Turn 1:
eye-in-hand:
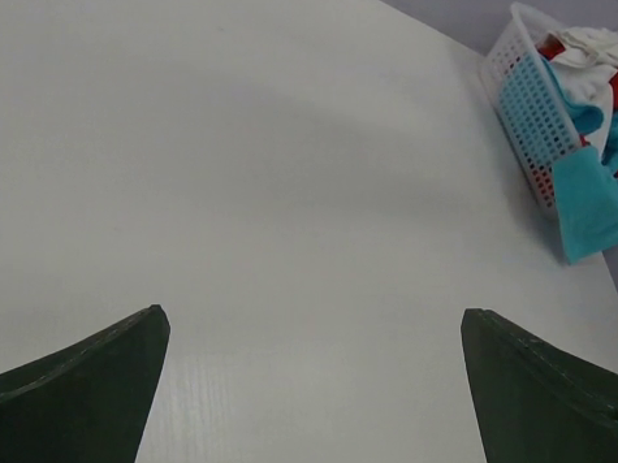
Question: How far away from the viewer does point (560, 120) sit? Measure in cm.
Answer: 67.9

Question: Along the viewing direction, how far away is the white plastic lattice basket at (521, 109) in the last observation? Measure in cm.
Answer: 74.5

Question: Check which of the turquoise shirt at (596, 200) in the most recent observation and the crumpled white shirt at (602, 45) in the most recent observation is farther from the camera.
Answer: crumpled white shirt

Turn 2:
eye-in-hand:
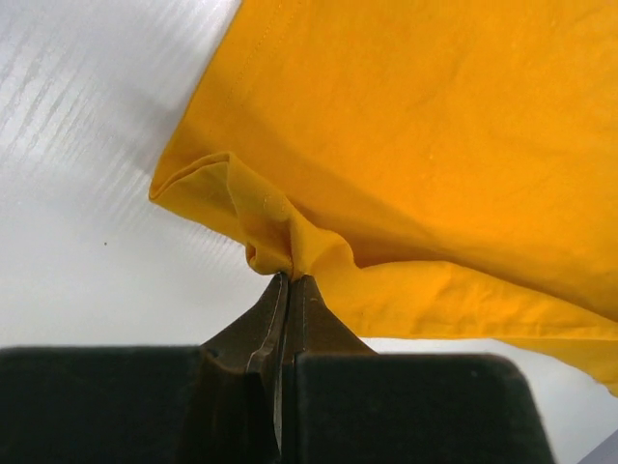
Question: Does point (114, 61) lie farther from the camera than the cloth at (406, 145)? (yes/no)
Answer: No.

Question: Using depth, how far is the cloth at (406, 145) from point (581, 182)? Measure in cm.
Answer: 16.6

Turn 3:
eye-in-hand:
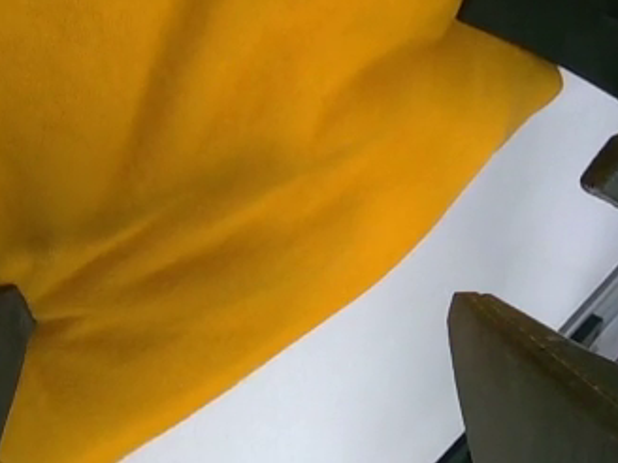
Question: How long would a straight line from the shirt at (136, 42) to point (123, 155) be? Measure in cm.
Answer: 2.2

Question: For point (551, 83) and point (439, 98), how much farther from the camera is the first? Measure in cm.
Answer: 5.9

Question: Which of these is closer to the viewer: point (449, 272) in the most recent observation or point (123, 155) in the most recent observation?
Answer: point (123, 155) in the most recent observation

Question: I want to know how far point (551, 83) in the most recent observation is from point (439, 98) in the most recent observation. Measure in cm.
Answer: 8.0

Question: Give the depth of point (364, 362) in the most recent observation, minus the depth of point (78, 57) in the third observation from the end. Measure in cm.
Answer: -10.2

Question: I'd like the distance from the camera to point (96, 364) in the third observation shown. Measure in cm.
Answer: 16.0

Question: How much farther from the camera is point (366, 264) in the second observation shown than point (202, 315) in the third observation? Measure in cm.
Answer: 7.2

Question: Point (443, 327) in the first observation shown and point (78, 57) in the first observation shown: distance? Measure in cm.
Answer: 40.0

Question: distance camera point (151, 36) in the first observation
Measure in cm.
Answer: 46.1

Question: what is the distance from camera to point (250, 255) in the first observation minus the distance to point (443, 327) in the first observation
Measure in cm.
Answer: -9.0

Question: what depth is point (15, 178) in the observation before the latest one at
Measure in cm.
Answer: 15.5

